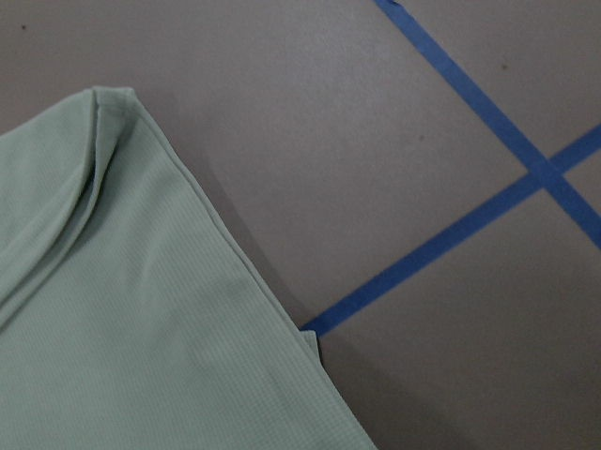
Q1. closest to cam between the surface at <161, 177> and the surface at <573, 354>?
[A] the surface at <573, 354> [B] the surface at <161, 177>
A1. [A] the surface at <573, 354>

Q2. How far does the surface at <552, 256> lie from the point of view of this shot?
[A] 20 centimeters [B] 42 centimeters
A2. [A] 20 centimeters

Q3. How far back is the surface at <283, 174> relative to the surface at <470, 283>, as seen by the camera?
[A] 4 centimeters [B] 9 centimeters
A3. [A] 4 centimeters

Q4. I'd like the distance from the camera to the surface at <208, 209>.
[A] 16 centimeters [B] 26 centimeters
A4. [B] 26 centimeters

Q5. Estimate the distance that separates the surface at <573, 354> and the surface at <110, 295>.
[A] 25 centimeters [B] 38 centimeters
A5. [A] 25 centimeters

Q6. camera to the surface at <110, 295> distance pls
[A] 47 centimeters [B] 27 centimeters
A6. [B] 27 centimeters

